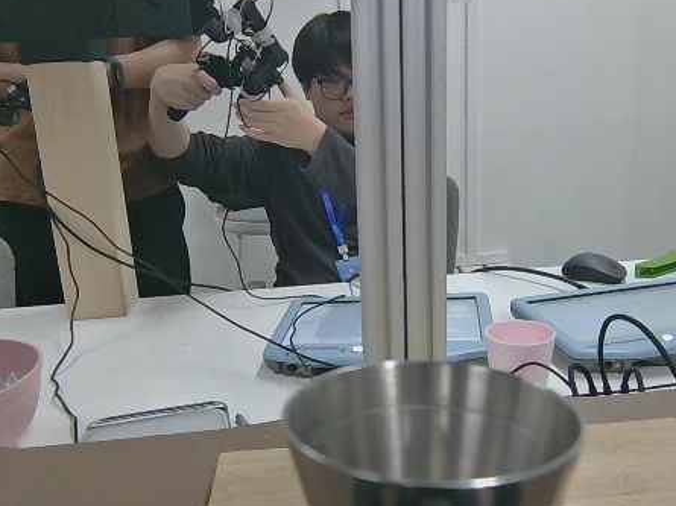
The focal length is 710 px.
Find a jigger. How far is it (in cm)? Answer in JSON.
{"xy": [433, 464], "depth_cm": 17.2}
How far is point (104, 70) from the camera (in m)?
1.076
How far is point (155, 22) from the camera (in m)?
1.017
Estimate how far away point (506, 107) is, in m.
2.399
